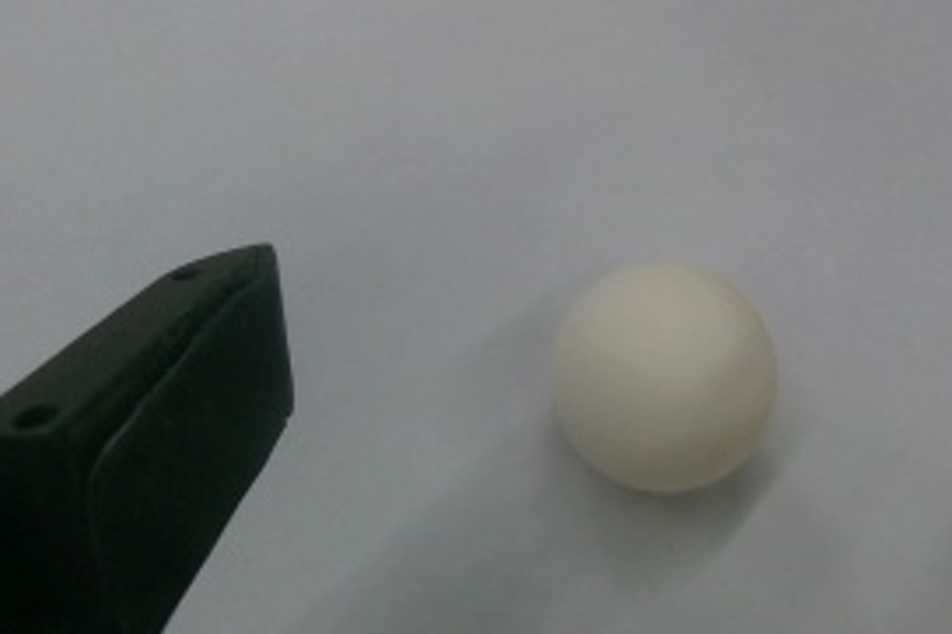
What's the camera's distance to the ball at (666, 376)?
The depth is 12.0cm.
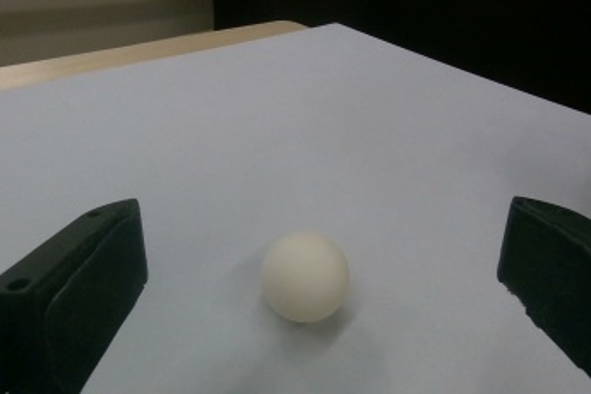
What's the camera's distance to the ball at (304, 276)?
The depth is 15.2cm.
